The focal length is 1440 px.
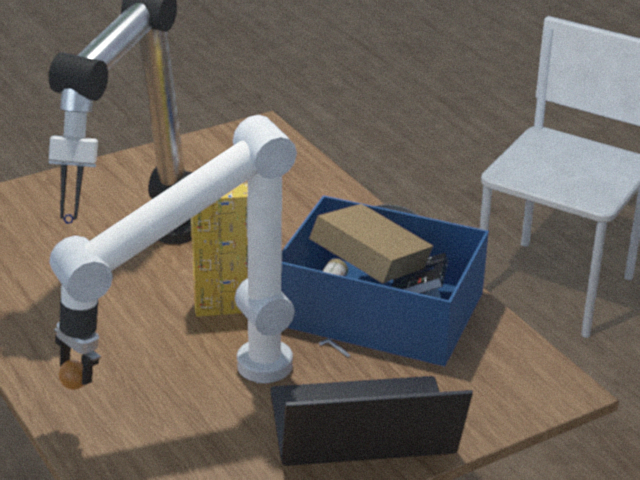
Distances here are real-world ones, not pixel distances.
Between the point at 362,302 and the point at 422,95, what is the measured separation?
9.688 ft

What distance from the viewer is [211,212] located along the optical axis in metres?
3.099

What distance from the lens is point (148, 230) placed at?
2726 millimetres

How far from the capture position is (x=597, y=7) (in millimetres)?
6717

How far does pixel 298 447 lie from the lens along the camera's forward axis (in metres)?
2.782

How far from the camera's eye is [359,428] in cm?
275.1

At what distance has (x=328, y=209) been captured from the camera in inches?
132.89

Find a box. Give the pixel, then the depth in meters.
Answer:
[371,242], 3.115 meters

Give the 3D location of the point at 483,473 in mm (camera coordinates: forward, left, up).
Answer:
(4027, -457, -652)

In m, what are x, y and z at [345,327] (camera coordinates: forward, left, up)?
(3.152, -0.056, -0.191)

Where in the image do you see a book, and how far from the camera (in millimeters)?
[424,276], 3181 millimeters

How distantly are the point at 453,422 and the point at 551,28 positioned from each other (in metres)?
2.112

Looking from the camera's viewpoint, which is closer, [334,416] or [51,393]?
[334,416]

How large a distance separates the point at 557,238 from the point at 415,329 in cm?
207.1

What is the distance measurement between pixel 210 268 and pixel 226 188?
44.8cm

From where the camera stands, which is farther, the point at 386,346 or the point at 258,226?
the point at 386,346

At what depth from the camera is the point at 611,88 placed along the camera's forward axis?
14.931 ft

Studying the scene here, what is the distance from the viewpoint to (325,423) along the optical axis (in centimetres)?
272.2

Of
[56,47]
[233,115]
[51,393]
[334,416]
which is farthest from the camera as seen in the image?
[56,47]
